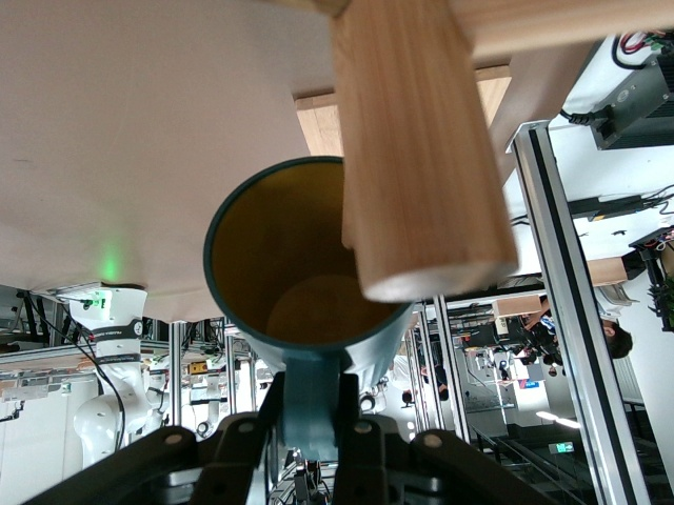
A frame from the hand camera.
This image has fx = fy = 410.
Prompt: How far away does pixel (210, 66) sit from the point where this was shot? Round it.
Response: 0.40 m

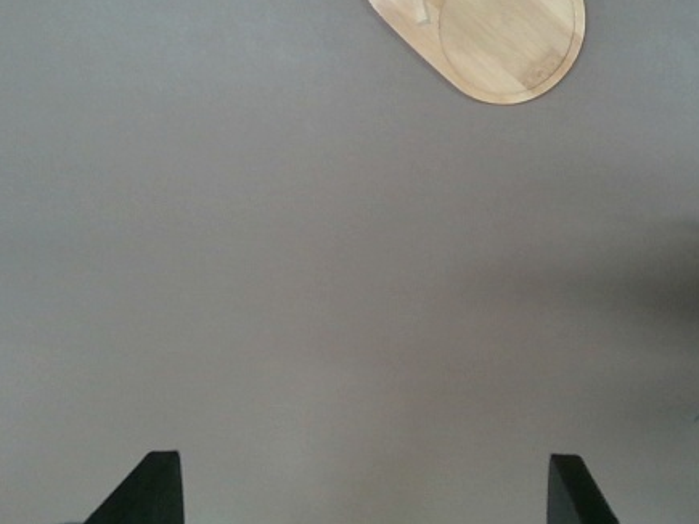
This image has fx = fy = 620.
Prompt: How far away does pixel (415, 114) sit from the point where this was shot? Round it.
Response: 0.58 m

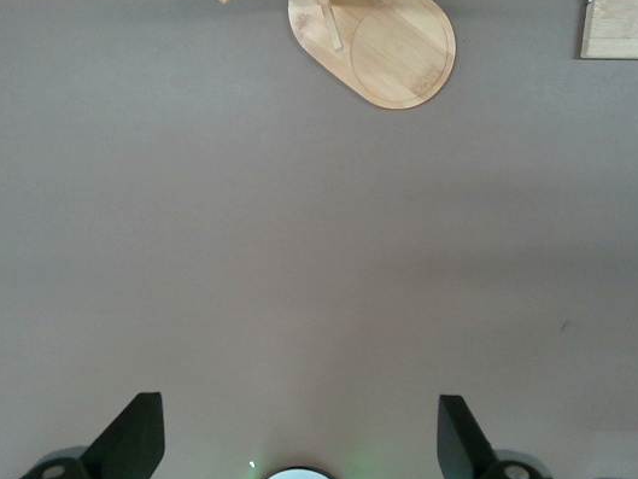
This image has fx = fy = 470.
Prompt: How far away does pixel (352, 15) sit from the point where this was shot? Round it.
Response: 0.57 m

